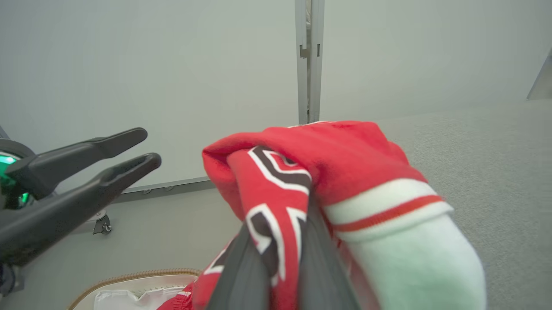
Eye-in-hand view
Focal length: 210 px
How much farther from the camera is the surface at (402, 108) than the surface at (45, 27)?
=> About 0.283 meters.
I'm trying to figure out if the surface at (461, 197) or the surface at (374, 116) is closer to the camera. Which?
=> The surface at (461, 197).
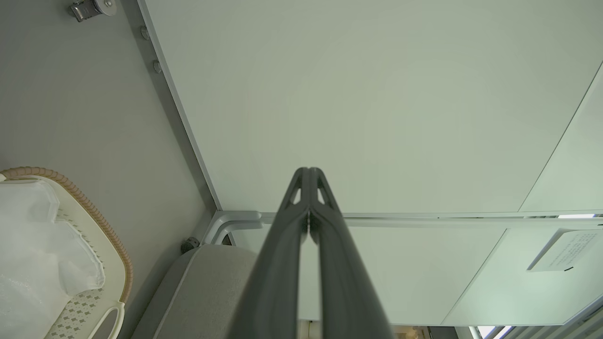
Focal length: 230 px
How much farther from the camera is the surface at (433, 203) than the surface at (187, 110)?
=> About 0.145 meters.
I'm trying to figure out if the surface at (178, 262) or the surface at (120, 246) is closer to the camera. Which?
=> The surface at (120, 246).
